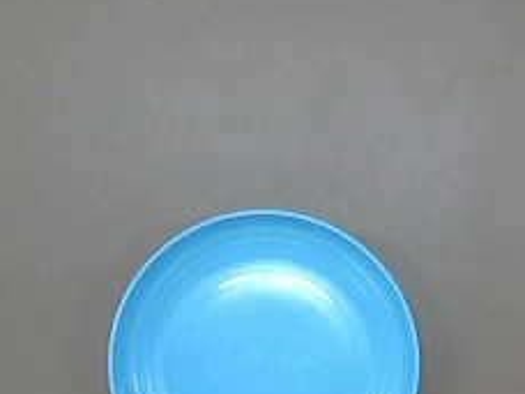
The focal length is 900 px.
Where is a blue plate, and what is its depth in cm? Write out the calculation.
Position in the image: (265, 335)
Opposite edges: (111, 364), (417, 364)
Size in pixels = 417 - 111 = 306 px
Real size ≈ 19.6 cm
Depth = focal length × real size / size in pixels = 900 × 19.6 / 306 = 57.6 cm
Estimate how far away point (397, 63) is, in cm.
59.1
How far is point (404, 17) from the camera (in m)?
0.589
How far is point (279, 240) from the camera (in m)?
0.582
